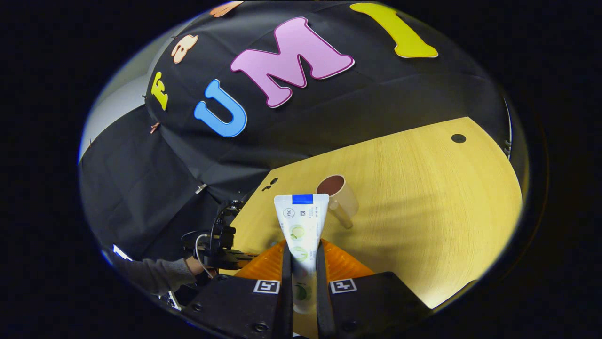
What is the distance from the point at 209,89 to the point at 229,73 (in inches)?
5.69

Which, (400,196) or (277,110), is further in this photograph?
(277,110)

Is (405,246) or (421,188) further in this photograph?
(421,188)

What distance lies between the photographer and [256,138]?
69.6 cm

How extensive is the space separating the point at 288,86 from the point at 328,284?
0.567 meters

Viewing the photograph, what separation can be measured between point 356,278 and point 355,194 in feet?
1.160

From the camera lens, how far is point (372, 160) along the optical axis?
473 mm

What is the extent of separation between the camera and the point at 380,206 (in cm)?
31.5

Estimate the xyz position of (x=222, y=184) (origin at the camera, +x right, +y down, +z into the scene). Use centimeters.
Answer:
(-60.3, 9.7, 103.1)

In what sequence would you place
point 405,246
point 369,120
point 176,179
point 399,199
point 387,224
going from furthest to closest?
point 176,179 > point 369,120 > point 399,199 > point 387,224 > point 405,246

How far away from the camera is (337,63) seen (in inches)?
13.26

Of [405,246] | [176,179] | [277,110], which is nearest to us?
[405,246]

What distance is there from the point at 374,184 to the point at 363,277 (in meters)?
0.361

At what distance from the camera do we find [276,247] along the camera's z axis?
121mm

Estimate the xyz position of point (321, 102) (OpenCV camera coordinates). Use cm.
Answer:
(6.9, -28.1, 47.5)

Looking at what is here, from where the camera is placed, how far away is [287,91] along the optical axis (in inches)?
18.12

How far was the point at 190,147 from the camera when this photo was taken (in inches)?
33.91

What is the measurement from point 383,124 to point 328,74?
0.921 feet

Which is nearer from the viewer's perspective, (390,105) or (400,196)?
(400,196)

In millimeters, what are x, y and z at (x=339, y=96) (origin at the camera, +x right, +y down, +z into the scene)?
(127, -293, 435)

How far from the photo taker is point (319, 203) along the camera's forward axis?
11.3 cm

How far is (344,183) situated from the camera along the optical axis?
1.031ft

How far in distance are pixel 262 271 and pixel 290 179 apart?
653mm
